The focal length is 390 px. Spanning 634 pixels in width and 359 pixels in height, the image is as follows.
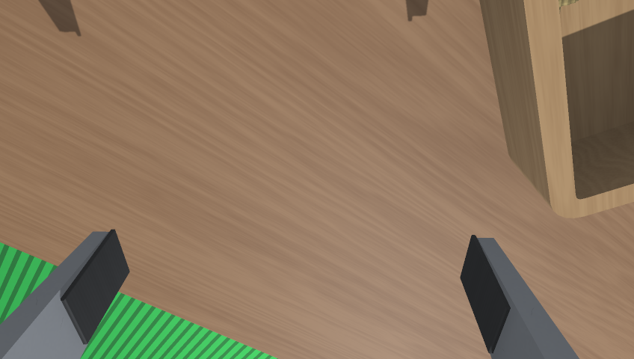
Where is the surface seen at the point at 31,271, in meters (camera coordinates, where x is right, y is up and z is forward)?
(-0.910, -0.295, 1.256)

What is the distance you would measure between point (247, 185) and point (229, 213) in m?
0.017

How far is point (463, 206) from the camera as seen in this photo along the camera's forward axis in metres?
0.171

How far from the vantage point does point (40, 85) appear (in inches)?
5.55

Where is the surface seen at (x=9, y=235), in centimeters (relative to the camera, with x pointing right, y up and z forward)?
(-14.0, -2.5, 17.9)

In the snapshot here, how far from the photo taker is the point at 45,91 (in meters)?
0.142

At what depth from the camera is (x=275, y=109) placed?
14.6 centimetres

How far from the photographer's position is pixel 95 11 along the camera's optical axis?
0.128m

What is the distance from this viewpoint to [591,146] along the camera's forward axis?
0.144 metres

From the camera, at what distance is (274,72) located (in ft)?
0.455

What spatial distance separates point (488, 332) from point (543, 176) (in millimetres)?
55

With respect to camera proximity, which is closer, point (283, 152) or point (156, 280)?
point (283, 152)

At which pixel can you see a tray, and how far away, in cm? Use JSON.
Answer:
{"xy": [590, 96], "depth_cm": 14.1}

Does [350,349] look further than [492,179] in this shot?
Yes

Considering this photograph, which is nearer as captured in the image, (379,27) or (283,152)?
(379,27)

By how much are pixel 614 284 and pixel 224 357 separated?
5.055 ft

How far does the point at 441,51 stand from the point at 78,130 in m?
0.137

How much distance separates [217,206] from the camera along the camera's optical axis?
6.71 inches
